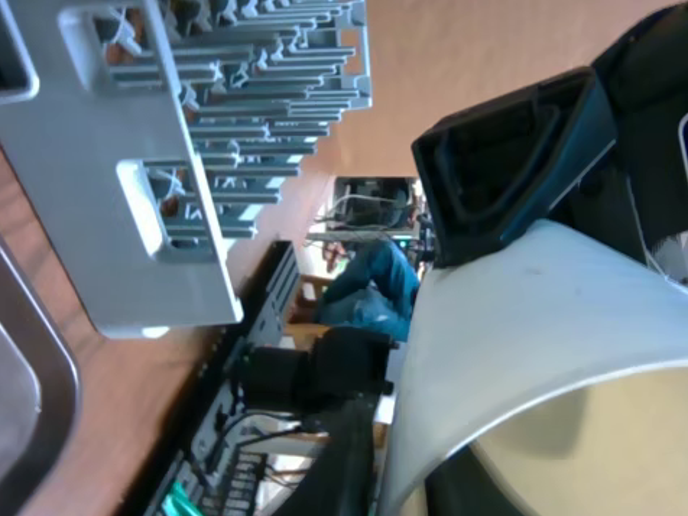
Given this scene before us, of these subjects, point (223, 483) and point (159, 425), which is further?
point (223, 483)

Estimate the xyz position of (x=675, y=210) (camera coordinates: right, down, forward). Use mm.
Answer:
(117, -17, 154)

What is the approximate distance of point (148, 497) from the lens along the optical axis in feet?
1.202

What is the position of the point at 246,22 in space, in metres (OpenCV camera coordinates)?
(-0.089, -0.218, 0.443)

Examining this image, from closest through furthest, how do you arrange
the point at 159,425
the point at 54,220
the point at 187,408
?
1. the point at 54,220
2. the point at 159,425
3. the point at 187,408

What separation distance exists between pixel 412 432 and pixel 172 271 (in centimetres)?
23.8

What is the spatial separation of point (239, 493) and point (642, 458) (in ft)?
1.466

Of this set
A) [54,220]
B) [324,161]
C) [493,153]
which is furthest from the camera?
[324,161]

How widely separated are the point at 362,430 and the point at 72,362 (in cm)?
26.4

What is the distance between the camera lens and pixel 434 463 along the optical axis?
61 mm

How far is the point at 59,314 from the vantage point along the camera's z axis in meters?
0.295

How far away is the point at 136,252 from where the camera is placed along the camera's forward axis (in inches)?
10.88

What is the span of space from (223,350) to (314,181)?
1.252 feet

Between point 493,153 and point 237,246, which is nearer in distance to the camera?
point 493,153

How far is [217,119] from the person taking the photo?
41.9 cm

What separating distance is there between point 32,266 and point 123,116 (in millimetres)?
107

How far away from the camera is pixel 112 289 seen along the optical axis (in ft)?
0.971

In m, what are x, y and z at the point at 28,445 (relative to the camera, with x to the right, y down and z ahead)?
(-0.173, 0.103, 0.274)

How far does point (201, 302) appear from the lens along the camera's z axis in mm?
296

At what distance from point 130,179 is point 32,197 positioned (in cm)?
5.6

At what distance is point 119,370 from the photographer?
347mm

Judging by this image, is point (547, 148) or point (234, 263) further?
point (234, 263)

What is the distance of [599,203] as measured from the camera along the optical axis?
0.154m
